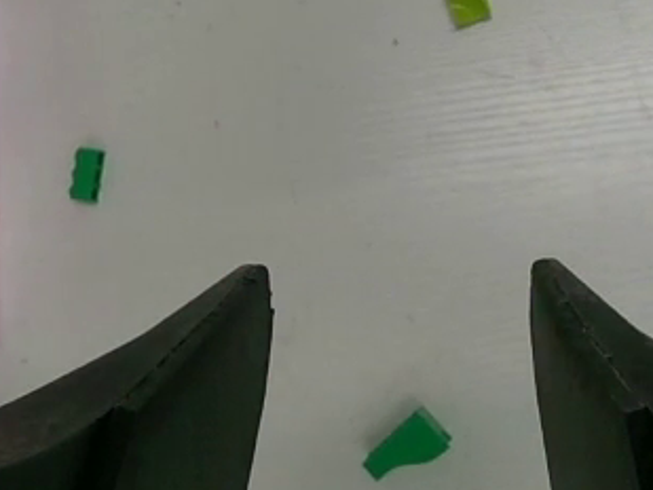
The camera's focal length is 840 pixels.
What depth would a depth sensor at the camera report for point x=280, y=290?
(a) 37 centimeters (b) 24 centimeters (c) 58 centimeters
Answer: a
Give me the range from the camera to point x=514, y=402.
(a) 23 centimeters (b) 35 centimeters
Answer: b
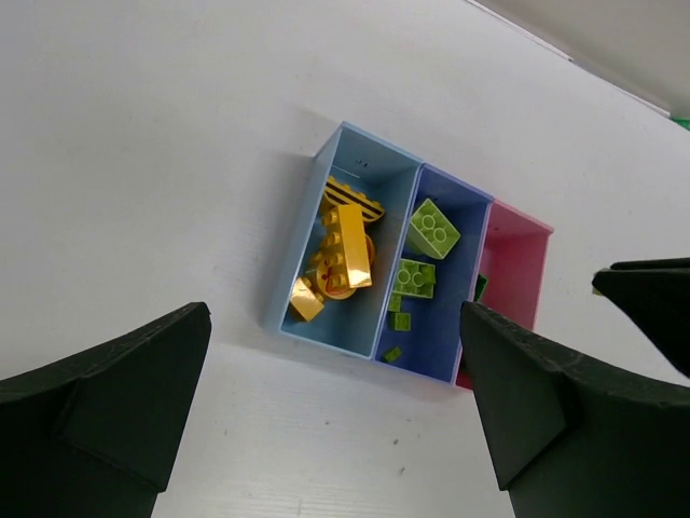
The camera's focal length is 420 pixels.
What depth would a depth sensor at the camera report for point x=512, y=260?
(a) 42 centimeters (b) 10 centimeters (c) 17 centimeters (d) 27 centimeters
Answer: a
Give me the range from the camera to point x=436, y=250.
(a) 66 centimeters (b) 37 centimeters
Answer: b
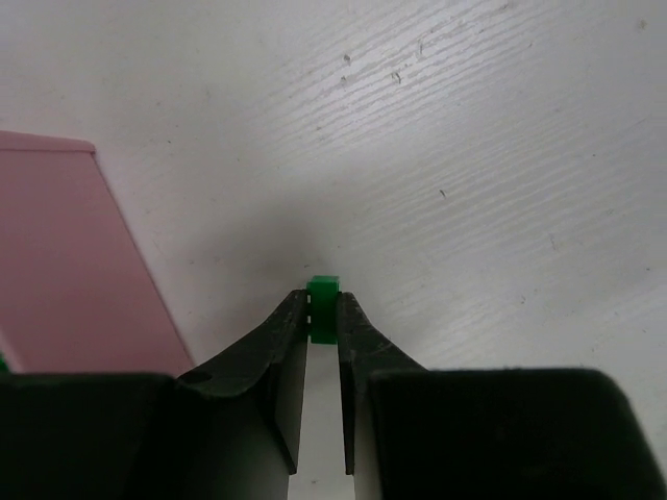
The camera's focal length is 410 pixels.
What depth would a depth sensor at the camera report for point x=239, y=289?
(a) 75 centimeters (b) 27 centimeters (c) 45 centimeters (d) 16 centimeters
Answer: d
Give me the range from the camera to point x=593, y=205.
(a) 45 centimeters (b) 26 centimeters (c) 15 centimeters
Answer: c
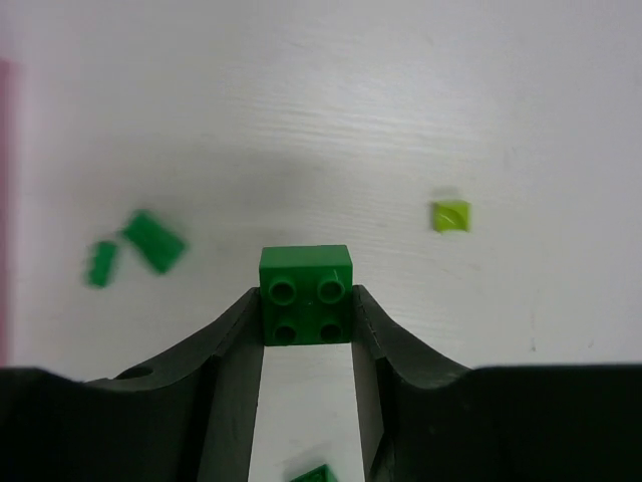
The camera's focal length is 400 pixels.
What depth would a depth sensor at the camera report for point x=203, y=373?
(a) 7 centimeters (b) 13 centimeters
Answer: a
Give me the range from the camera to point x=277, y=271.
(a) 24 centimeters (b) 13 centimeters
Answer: b
